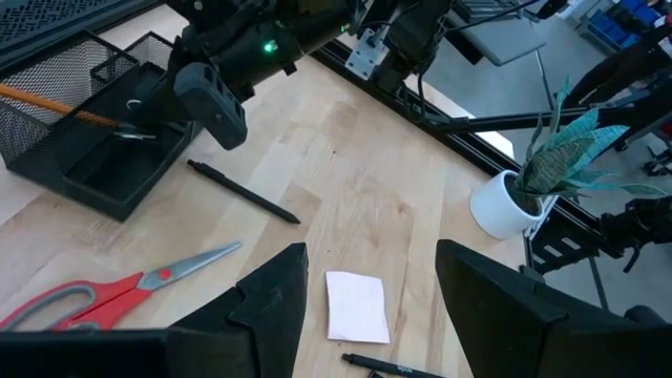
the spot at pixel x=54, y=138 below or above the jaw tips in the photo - above
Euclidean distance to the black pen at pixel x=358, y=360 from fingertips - 28.1 cm
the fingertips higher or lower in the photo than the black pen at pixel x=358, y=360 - higher
